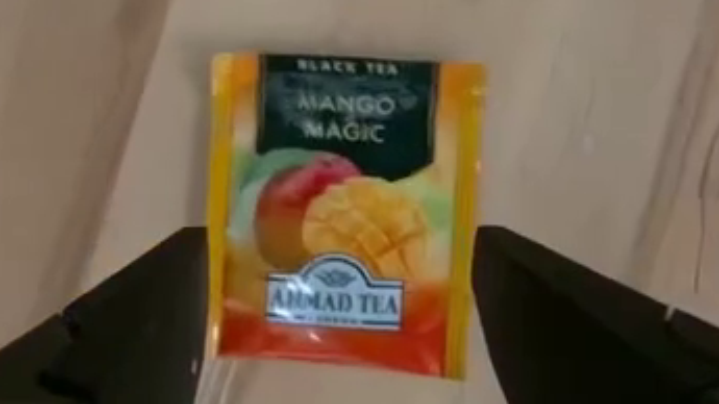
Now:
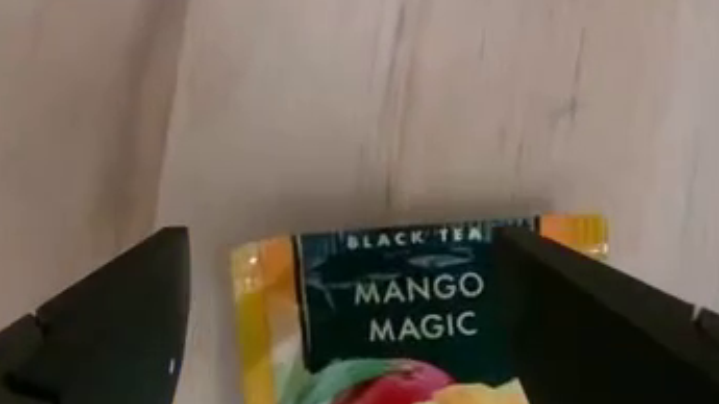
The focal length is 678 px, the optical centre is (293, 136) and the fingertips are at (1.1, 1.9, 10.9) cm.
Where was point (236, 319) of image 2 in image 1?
[211, 109]
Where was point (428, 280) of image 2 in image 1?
[353, 98]
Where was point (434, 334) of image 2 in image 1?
[352, 137]
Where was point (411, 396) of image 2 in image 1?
[328, 179]
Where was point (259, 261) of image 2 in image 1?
[233, 70]
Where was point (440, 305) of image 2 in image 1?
[360, 117]
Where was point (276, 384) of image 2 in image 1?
[232, 161]
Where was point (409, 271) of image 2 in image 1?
[341, 90]
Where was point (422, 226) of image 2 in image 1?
[355, 58]
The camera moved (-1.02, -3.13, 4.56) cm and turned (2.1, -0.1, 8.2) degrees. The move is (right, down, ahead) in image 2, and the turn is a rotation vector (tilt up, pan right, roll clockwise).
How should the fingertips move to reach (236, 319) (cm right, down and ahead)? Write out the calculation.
In image 1: (211, 109)
Lens distortion: small
With the camera's turn undone = (211, 109) rotated by (-2.1, 0.1, -8.2) degrees = (211, 146)
Disparity in y = 146 - 319 = -173 px
Pixels from centre = 146 - 136 = 10 px
Depth = (focal length * move down - pixels from centre * move ahead) / disparity = (678 * (-3.13) - 10 * 4.56) / (-173) = (-2122.14 - 45.6) / (-173) = -2167.74 / (-173) = 12.5 cm
Right of the camera = (x - centre x) * depth / focal length = (236 - 293) * 12.5 / 678 = -1.1 cm
Down from the camera = (y - centre y) * depth / focal length = (319 - 136) * 12.5 / 678 = 3.4 cm
From the fingertips = (right, down, depth) - fingertips = (-1.1, 3.4, 12.5) - (1.1, 1.9, 10.9) = (-2.2, 1.5, 1.6) cm
Between the fingers? no
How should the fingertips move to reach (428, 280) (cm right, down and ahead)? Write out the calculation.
In image 1: (353, 98)
Lens distortion: small
With the camera's turn undone = (353, 98) rotated by (-2.1, 0.1, -8.2) degrees = (350, 115)
Disparity in y = 115 - 280 = -165 px
Pixels from centre = 115 - 136 = -21 px
Depth = (focal length * move down - pixels from centre * move ahead) / disparity = (678 * (-3.13) - (-21) * 4.56) / (-165) = (-2122.14 - (-95.76)) / (-165) = -2026.38 / (-165) = 12.3 cm
Right of the camera = (x - centre x) * depth / focal length = (428 - 293) * 12.3 / 678 = 2.4 cm
Down from the camera = (y - centre y) * depth / focal length = (280 - 136) * 12.3 / 678 = 2.6 cm
From the fingertips = (right, down, depth) - fingertips = (2.4, 2.6, 12.3) - (1.1, 1.9, 10.9) = (1.3, 0.7, 1.4) cm
Between the fingers? maybe
